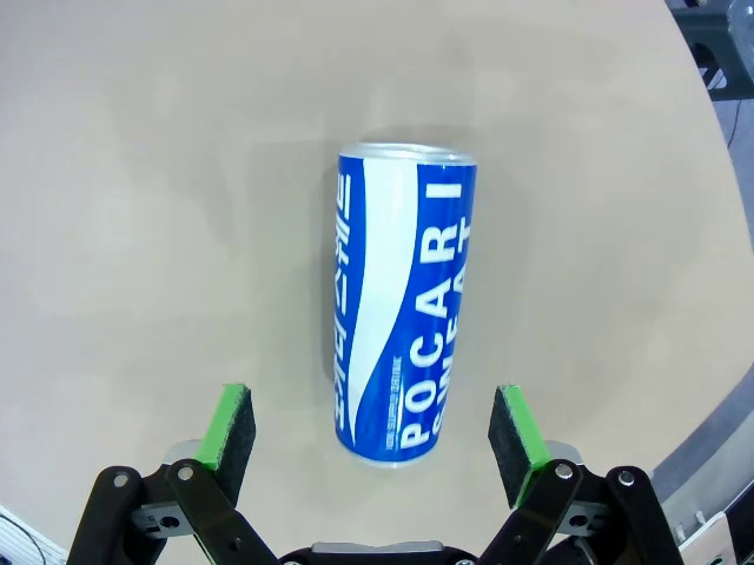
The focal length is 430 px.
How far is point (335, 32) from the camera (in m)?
0.15
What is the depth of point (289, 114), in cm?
16.5
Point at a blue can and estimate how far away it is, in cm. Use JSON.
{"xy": [404, 194], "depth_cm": 13.5}
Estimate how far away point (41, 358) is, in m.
0.18
